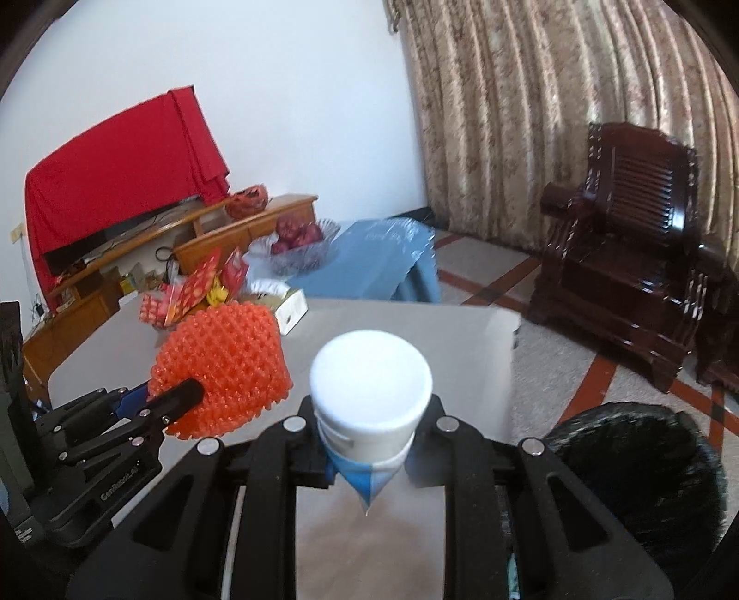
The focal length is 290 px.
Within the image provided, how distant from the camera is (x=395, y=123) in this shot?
2.05 m

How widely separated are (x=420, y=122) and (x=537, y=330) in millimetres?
2047

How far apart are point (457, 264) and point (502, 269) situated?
0.30 metres

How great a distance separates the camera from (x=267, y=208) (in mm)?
1406

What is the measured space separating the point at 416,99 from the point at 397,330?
241.1 cm

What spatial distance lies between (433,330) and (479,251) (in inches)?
64.61

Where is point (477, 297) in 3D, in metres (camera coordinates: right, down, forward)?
(0.556, -0.026, 1.410)

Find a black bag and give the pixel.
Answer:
(646, 466)

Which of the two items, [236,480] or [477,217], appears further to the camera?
[477,217]

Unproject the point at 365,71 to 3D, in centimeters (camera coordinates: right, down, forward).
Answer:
(-4.9, -183.4, 169.3)

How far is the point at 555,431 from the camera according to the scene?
229 mm

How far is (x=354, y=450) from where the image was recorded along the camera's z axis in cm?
6.5

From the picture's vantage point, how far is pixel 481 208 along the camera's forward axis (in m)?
2.02

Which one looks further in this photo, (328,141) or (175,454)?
(328,141)

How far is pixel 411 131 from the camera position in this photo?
7.099 ft

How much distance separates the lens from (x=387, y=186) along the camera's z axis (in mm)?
2248

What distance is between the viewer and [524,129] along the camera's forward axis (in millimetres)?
1391

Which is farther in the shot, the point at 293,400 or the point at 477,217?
the point at 477,217
